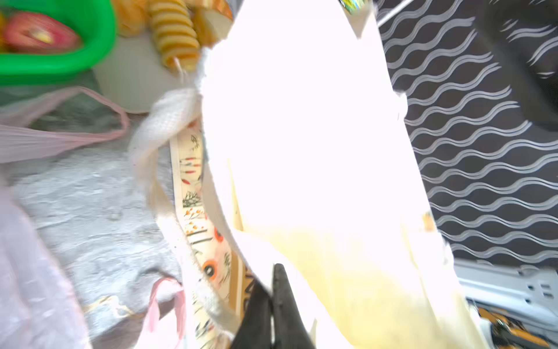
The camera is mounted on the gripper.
[request] distance camera the spot at pixel column 403, row 12
Report lengths in centimetres. Tell me briefly.
[reply] Its depth is about 50.9 cm.
[request] Which is closer to where the photo was taken from, the spot at pixel column 74, row 245 or the spot at pixel column 410, row 40? Tell me briefly.
[reply] The spot at pixel column 74, row 245 is nearer the lens.
[request] Estimate how far from the lens the spot at pixel column 446, row 159 is. Report lengths in centimetres. Tell me briefly.
[reply] About 51.7 cm from the camera.
[request] Compute the depth of the spot at pixel column 117, row 314 in camera coordinates. Report lengths in centimetres. Tell me briefly.
[reply] Approximately 23.4 cm.
[request] In the actual world, the spot at pixel column 410, row 40 is how far from the spot at pixel column 498, row 112 (centimetres)? Tell me briefly.
[reply] Estimated: 25.5 cm.
[request] The spot at pixel column 465, row 252 is how far from the camera (centimetres)? Tell me briefly.
[reply] 54.0 cm.
